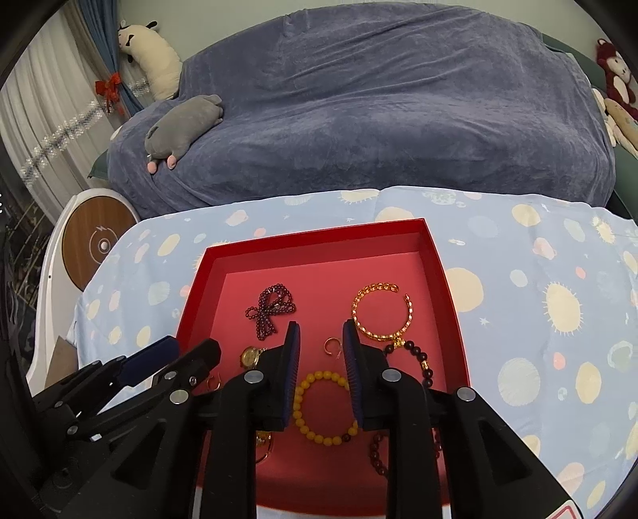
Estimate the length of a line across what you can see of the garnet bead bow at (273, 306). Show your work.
True size ≈ 5.1 cm
Opposite edges: (255, 327), (288, 290)
Size in the image = sqrt((288 - 255)^2 + (327 - 290)^2) = 50 px
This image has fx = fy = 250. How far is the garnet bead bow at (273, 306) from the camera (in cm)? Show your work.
Depth = focal length * true size / size in the image = 250 * 5.1 / 50 = 25.5 cm
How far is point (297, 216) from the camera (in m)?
0.344
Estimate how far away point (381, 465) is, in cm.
14.1
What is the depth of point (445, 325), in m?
0.178
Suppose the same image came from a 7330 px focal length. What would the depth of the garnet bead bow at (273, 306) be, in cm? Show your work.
Depth = focal length * true size / size in the image = 7330 * 5.1 / 50 = 747.7 cm
